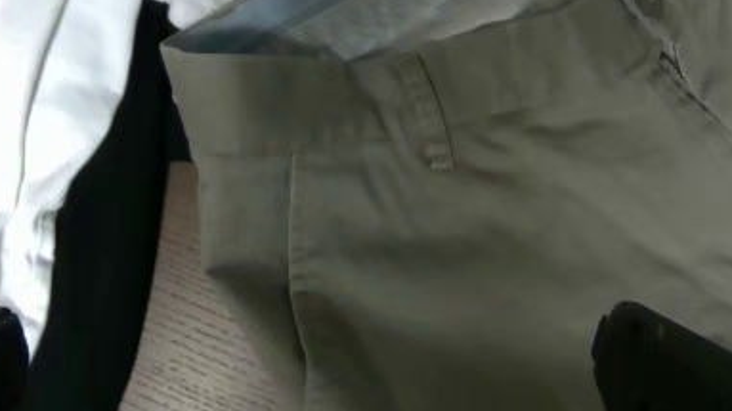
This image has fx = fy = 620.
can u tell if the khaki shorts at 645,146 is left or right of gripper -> right
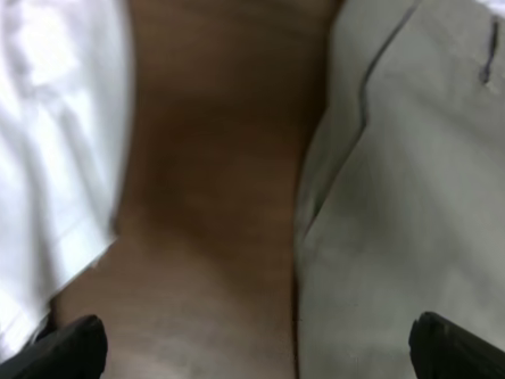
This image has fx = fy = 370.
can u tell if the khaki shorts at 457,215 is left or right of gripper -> right
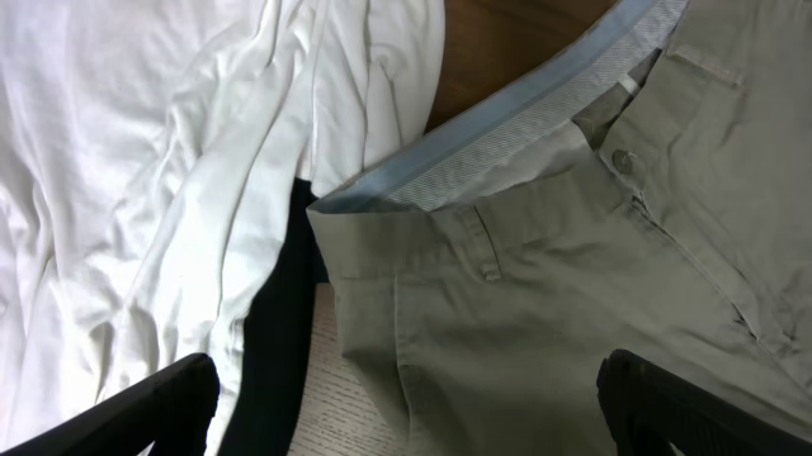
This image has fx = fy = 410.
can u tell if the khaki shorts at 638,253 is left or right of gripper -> right
